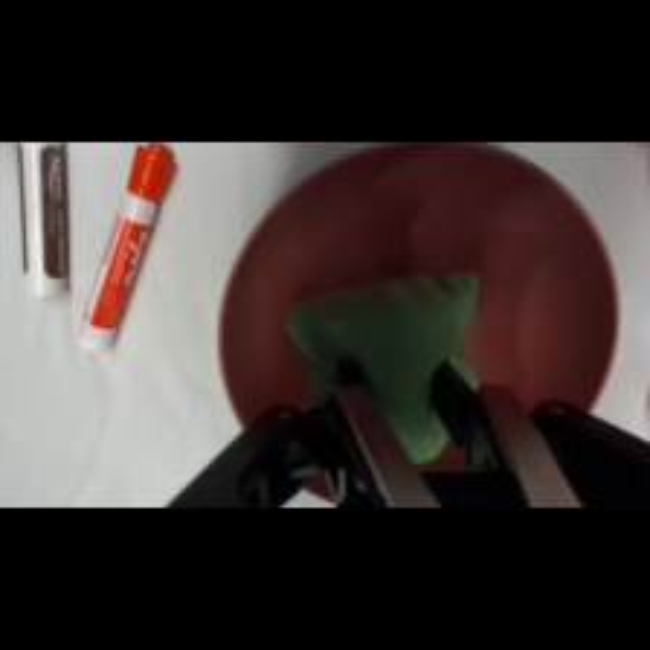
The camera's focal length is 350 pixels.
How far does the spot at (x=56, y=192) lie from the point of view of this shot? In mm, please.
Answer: Close to 186 millimeters.
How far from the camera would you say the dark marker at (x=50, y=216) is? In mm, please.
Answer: I'd estimate 186 millimeters.
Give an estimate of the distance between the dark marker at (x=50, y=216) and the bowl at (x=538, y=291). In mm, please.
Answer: Close to 257 millimeters.
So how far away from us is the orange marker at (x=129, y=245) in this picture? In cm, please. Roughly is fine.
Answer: Around 19 centimeters.
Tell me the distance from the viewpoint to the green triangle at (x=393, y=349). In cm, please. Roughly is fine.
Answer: I'd estimate 13 centimeters.
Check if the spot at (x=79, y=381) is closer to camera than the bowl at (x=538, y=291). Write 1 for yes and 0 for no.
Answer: 0
